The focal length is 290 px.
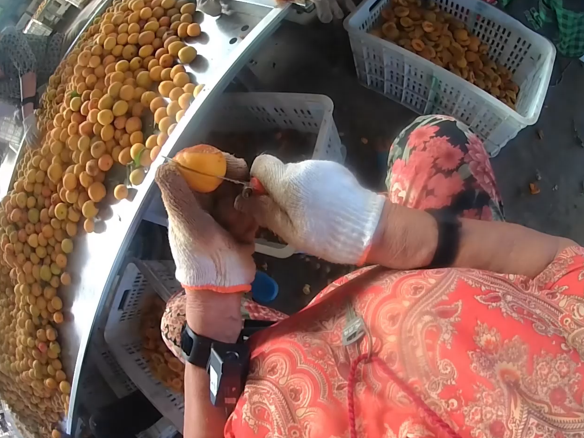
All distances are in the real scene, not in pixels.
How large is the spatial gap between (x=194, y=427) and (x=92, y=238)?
1.841ft

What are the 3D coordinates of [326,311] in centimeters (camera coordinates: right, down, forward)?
(3.2, 8.8, 26.0)

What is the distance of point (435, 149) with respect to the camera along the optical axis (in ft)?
0.997

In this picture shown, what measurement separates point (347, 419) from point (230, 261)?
0.158 m

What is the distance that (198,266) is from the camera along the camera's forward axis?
22.7 cm

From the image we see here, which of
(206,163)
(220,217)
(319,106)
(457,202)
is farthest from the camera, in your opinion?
(319,106)

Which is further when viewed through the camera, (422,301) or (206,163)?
(206,163)

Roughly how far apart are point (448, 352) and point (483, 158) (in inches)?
10.37

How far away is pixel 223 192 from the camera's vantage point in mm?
253

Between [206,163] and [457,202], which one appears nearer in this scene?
[206,163]

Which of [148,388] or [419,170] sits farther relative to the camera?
[148,388]

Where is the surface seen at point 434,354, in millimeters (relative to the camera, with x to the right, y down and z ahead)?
(88, 85, 149)

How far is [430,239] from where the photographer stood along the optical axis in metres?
0.216

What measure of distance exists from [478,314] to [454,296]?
0.024 m

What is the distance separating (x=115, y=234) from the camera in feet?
1.838

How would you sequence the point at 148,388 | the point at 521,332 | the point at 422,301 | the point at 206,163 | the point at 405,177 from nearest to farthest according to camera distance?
the point at 521,332
the point at 422,301
the point at 206,163
the point at 405,177
the point at 148,388

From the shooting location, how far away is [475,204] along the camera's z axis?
0.294m

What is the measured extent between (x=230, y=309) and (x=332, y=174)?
0.503 feet

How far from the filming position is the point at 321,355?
0.207 m

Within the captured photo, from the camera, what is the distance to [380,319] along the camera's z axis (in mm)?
197

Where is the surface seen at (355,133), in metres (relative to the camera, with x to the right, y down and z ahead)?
(0.188, -0.257, 0.820)

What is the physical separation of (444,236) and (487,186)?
0.141 metres

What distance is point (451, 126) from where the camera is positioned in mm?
302
